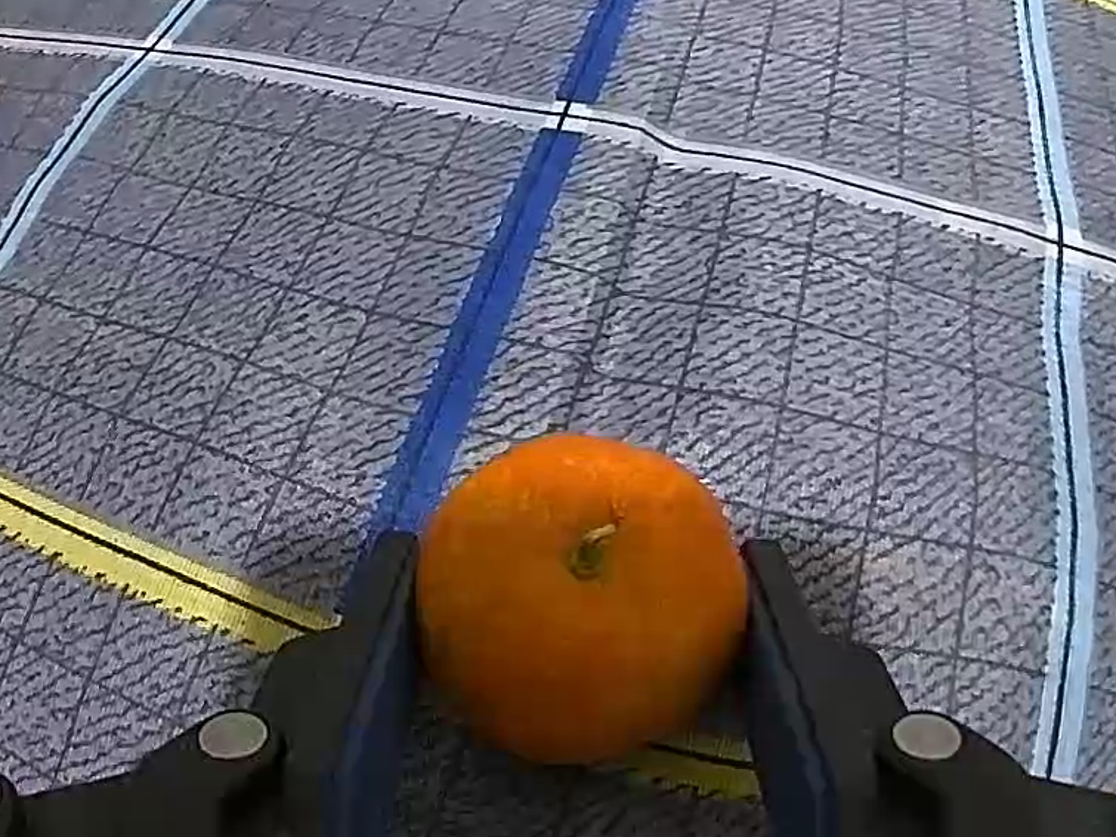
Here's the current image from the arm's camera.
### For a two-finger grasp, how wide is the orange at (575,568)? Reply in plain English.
The real width of the orange at (575,568) is roughly 0.038 m.

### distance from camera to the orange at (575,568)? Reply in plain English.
The distance from the camera to the orange at (575,568) comes out to 0.096 m.

